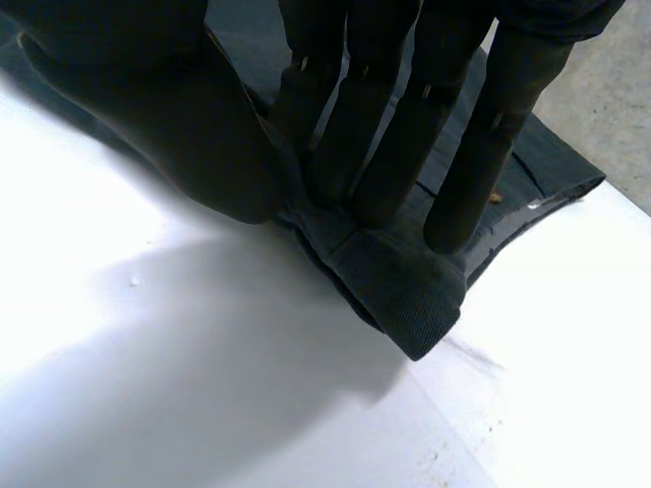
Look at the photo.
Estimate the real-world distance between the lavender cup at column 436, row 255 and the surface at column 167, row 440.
I can't tell, because I don't see any lavender cup.

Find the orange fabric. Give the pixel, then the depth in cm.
I can't find the orange fabric in this picture.

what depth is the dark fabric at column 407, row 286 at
13.9 cm.

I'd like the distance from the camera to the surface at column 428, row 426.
14.7 cm.

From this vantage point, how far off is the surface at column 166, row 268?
14.5 cm.

